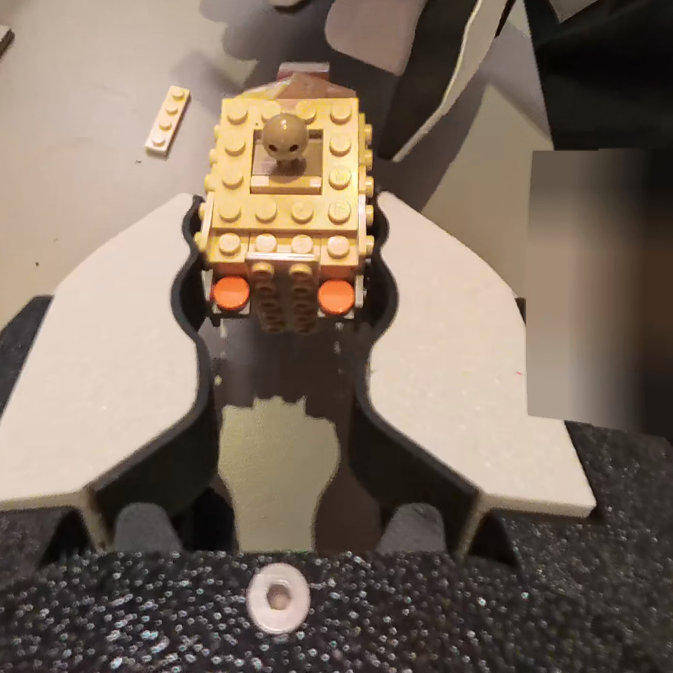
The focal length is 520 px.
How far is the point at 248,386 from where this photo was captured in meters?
0.17

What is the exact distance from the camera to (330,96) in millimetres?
125

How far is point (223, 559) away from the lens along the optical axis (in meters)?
0.06

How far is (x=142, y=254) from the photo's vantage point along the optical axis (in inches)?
3.82

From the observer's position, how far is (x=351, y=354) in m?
0.18

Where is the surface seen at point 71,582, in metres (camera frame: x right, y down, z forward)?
(-0.026, 0.023, 0.053)

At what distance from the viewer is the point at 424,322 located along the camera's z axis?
8.9 cm

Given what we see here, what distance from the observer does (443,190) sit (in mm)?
209

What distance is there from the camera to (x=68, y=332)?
3.19 inches

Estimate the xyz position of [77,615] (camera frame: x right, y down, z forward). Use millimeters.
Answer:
(-24, 25, 51)

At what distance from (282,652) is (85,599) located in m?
0.02

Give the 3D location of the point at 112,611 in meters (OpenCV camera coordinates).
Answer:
(-0.021, 0.024, 0.052)

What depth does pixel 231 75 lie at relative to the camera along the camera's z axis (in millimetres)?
202
